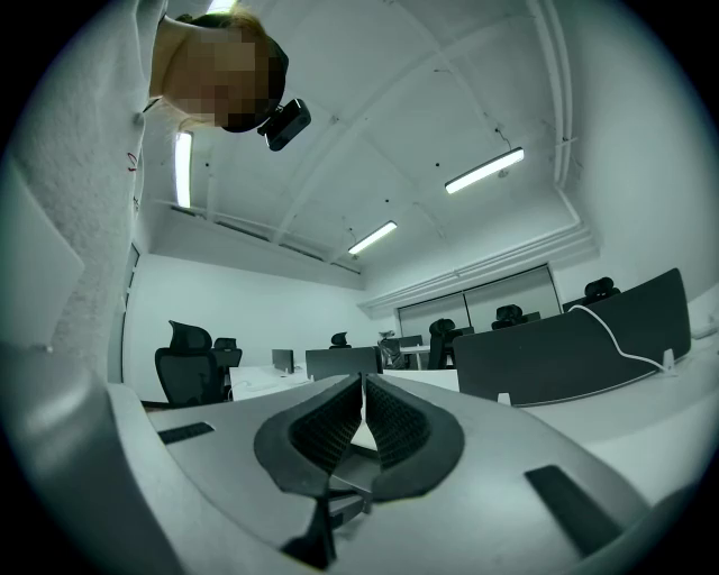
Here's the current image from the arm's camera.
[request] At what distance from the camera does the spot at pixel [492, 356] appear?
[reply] The spot at pixel [492, 356] appears at a camera distance of 0.41 meters.
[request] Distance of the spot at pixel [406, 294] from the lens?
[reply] The spot at pixel [406, 294] lies at roughly 3.58 meters from the camera.
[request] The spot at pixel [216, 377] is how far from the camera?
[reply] The spot at pixel [216, 377] is at a depth of 0.79 meters.
